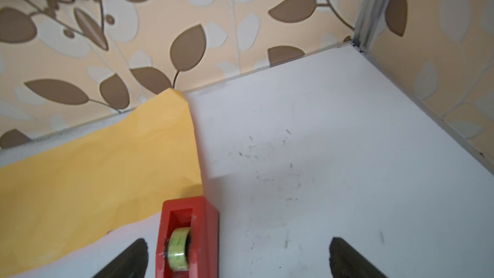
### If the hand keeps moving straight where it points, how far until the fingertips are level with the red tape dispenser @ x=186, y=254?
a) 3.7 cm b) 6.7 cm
b

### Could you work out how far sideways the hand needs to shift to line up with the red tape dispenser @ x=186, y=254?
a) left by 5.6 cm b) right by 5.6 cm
a

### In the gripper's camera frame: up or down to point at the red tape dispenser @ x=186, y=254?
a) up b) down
b

